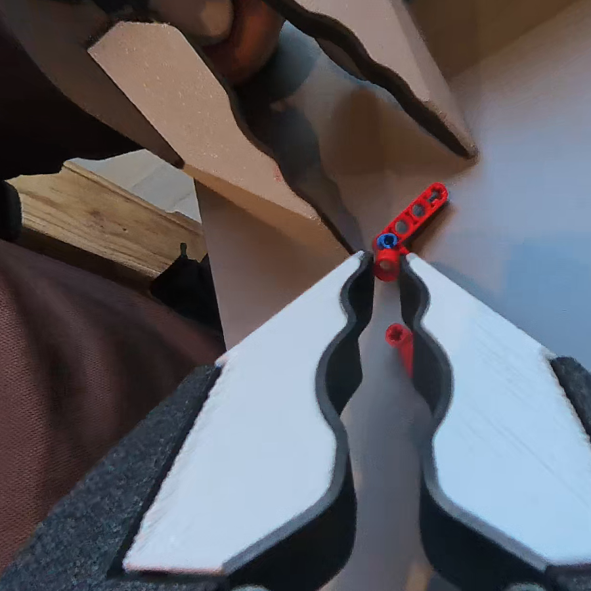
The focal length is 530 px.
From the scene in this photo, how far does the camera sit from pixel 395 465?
16.1 cm

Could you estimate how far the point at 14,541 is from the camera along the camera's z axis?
0.205m

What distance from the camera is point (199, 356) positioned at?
300 mm

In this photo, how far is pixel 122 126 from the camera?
172 mm

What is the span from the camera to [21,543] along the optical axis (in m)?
0.205

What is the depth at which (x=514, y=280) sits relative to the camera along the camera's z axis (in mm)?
155

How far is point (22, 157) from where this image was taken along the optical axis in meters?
0.369

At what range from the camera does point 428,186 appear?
0.607ft
